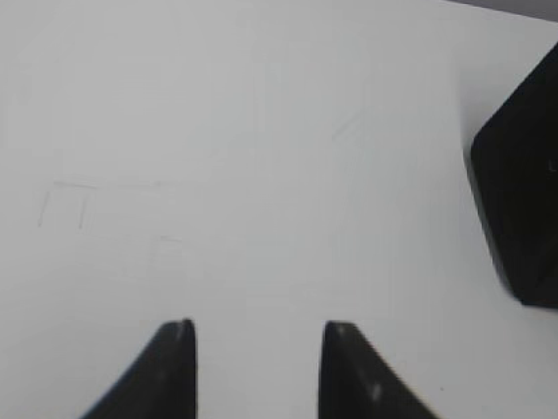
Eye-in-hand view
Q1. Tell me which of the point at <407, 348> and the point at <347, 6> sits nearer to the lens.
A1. point at <407, 348>

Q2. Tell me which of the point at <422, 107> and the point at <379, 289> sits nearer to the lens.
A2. point at <379, 289>

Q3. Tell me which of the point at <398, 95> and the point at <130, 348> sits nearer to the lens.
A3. point at <130, 348>

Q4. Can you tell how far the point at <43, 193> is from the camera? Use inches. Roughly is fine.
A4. 15

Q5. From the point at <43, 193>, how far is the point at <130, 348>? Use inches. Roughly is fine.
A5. 5

